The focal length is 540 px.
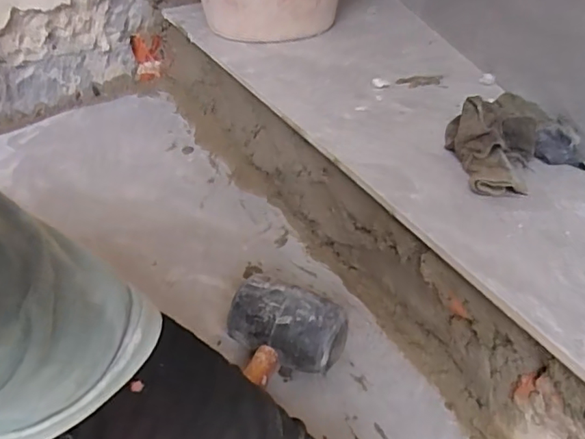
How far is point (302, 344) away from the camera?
17.82 inches

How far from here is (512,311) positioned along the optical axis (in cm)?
36.3

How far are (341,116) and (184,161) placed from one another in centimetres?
31.0

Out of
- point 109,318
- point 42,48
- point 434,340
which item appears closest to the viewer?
point 109,318

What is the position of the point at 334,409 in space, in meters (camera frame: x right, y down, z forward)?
(0.037, 0.163, 0.463)

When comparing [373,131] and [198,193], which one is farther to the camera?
[198,193]

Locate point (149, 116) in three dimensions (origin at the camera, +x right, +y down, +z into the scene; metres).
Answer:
(-0.248, -0.178, 0.940)

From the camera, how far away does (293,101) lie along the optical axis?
24.33 inches

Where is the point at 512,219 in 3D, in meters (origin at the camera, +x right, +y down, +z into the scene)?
(0.180, 0.000, 0.439)

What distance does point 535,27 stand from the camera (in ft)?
1.990

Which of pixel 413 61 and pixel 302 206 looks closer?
pixel 302 206

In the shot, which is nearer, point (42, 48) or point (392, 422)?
point (392, 422)

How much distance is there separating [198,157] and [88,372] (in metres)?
0.587

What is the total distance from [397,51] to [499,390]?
19.95 inches

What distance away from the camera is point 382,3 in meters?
0.989

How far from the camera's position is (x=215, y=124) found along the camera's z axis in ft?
2.817

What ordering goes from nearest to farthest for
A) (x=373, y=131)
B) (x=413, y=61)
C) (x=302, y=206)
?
1. (x=373, y=131)
2. (x=302, y=206)
3. (x=413, y=61)

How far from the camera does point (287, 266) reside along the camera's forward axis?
61.6 centimetres

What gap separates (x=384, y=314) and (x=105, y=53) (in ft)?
2.339

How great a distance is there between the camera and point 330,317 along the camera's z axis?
459 mm

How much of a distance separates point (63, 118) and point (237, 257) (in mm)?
495

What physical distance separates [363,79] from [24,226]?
0.502 metres

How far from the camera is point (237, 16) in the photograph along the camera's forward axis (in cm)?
77.6
